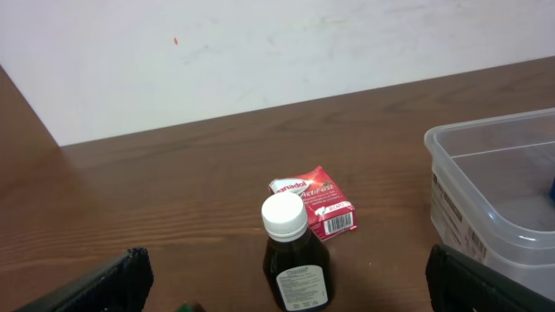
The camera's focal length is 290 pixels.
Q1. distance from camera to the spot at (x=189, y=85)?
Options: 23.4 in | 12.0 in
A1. 23.4 in

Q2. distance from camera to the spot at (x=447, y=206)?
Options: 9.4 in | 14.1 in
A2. 9.4 in

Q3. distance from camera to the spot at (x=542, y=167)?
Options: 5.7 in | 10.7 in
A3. 10.7 in

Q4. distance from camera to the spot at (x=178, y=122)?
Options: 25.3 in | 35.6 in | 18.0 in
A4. 25.3 in

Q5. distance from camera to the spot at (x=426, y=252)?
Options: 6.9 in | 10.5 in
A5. 10.5 in

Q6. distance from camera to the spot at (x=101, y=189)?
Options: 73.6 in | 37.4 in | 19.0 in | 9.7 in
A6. 19.0 in

